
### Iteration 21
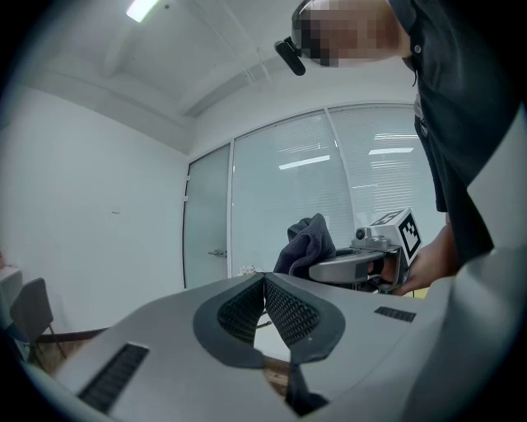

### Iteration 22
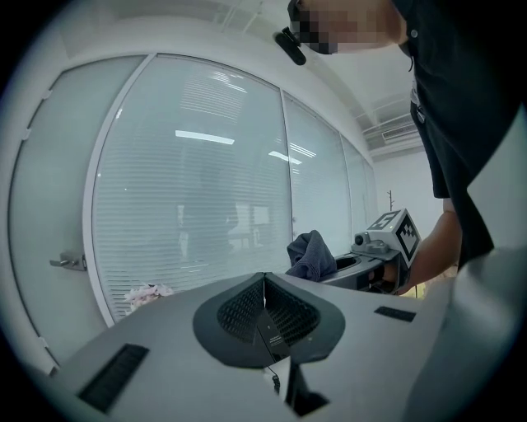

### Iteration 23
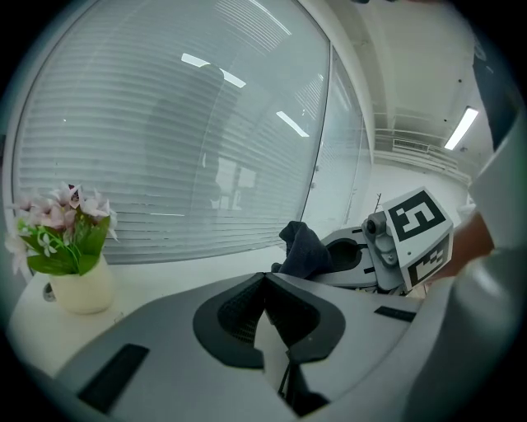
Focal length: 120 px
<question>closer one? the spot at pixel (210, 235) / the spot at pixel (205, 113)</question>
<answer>The spot at pixel (205, 113), by the look of it.</answer>
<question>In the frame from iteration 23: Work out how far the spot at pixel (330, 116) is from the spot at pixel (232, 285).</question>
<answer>Best guess: 0.94 metres.</answer>
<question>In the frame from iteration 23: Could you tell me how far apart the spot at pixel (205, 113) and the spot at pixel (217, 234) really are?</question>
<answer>Somewhere around 0.35 metres.</answer>
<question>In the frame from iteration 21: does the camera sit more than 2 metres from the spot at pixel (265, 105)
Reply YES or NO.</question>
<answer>NO</answer>
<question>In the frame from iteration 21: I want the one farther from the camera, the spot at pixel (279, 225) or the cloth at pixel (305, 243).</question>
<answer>The spot at pixel (279, 225) is further away.</answer>
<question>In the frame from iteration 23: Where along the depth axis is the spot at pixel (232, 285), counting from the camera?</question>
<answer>0.08 metres from the camera.</answer>
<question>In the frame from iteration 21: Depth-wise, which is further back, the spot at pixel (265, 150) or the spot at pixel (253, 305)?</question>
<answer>The spot at pixel (265, 150) is the farther one.</answer>
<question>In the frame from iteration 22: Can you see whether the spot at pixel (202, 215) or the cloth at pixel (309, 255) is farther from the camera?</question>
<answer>The spot at pixel (202, 215) is the farther one.</answer>
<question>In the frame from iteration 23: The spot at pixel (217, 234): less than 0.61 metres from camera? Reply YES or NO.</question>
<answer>YES</answer>
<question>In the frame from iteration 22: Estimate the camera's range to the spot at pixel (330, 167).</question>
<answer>The depth is 1.14 metres.</answer>
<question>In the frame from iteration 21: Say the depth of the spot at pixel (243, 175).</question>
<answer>Around 1.26 metres.</answer>
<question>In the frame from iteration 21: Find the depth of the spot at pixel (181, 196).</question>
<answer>1.71 metres.</answer>
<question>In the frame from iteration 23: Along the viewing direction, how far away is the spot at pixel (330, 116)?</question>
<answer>About 0.60 metres from the camera.</answer>
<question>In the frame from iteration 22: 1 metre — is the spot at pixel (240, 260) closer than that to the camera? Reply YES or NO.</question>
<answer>YES</answer>
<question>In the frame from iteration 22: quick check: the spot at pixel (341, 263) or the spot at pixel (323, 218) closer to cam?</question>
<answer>I'd say the spot at pixel (341, 263).</answer>
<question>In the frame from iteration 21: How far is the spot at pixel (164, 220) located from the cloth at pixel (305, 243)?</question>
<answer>It comes to 1.92 metres.</answer>
